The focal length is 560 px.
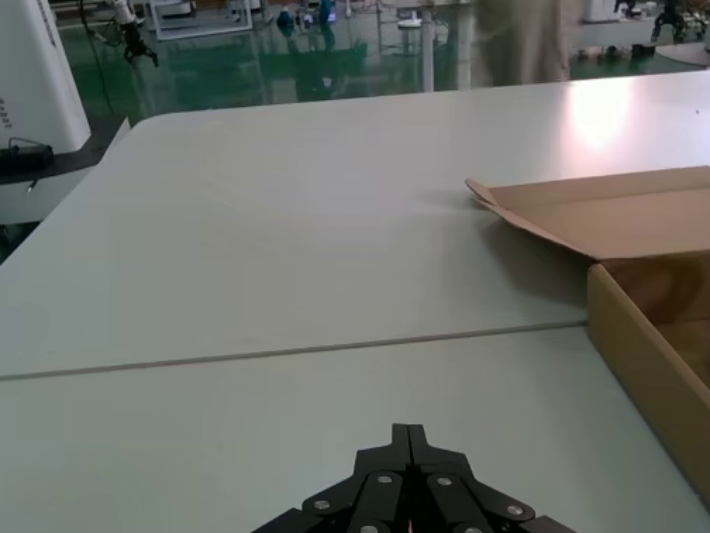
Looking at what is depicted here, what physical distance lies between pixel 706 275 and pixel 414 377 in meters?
0.19

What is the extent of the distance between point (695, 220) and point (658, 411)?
0.782 feet

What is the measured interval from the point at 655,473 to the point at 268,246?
13.20 inches

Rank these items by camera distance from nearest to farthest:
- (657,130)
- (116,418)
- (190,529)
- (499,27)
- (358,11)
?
(190,529)
(116,418)
(657,130)
(499,27)
(358,11)

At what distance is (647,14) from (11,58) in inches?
140.93

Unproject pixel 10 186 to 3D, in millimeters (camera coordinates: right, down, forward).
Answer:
(-1128, -262, 1828)

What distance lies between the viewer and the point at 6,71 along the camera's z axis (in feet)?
5.85

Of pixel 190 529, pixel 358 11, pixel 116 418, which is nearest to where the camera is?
pixel 190 529

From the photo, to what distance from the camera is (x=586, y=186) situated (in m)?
0.51

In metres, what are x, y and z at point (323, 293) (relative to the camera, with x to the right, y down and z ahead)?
(-0.024, 0.020, 0.422)

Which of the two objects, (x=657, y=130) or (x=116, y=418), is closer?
(x=116, y=418)

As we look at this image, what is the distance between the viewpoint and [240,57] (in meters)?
4.21

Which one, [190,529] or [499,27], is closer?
[190,529]

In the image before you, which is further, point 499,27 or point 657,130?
point 499,27

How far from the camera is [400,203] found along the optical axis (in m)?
0.54

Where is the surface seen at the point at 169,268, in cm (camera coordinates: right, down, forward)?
(-15.5, 0.1, 46.9)

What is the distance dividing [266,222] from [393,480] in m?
0.42

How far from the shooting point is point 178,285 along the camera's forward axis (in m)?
0.45

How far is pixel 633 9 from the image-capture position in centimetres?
343.1

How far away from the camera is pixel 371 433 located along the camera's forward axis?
307 mm

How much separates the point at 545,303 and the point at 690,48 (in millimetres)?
4126

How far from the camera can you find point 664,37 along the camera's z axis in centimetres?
355.0

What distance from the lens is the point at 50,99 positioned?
1852 millimetres
